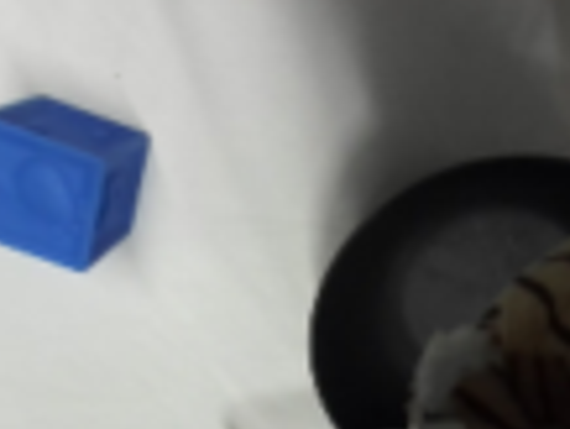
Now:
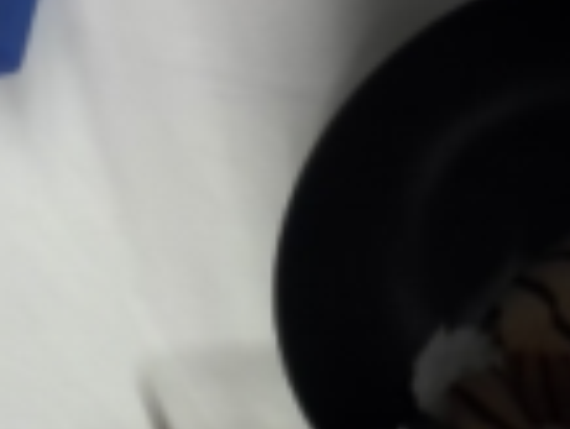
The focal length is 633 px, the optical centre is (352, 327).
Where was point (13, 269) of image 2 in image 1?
[133, 354]
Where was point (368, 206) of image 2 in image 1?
[367, 294]
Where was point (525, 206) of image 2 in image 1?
[472, 278]
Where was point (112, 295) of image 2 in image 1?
[201, 364]
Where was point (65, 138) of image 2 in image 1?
[164, 267]
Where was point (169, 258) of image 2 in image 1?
[239, 336]
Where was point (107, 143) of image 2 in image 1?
[192, 267]
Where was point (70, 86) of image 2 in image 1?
[166, 235]
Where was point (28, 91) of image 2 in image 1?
[139, 241]
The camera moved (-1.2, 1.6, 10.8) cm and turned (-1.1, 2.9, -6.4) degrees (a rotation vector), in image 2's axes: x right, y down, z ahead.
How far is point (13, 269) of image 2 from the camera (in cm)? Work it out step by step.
Match in image 1: (133, 354)
Lens distortion: small
Without the rotation = (133, 354) rotated by (1.1, -2.9, 6.4) degrees = (96, 315)
Shift in x = 96 - 13 = 83 px
Pixels from centre = 96 - 352 = -256 px
Depth = (focal length × move right - pixels from centre × move ahead) / shift = (633 × (-1.2) - (-256) × 10.8) / 83 = (-759.6 - (-2764.8)) / 83 = 2005.2 / 83 = 24.2 cm
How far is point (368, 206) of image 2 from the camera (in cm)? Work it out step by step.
Match in image 1: (367, 294)
Lens distortion: small
Without the rotation = (367, 294) rotated by (1.1, -2.9, 6.4) degrees = (339, 282)
Shift in y = 282 - 206 = 76 px
Pixels from centre = 282 - 327 = -45 px
Depth = (focal length × move down - pixels from centre × move ahead) / shift = (633 × 1.6 - (-45) × 10.8) / 76 = (1012.8 - (-486)) / 76 = 1498.8 / 76 = 19.7 cm
